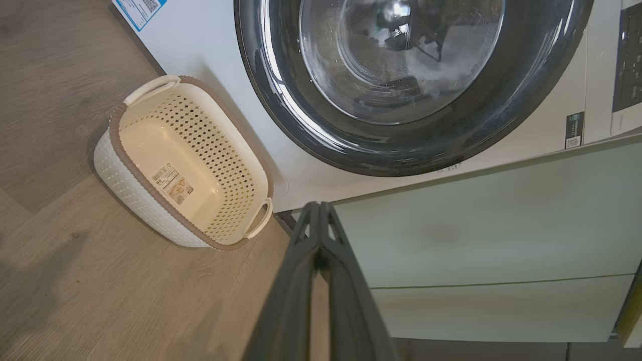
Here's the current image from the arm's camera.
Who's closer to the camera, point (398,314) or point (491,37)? Point (491,37).
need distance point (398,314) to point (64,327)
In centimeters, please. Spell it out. One hundred three centimetres.
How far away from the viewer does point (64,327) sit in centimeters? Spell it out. Thirty-three centimetres.
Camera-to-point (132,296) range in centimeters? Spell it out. Forty-one centimetres.
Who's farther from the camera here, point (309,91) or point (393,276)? Point (393,276).
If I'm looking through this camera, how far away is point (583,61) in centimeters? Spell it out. Thirty-four centimetres.
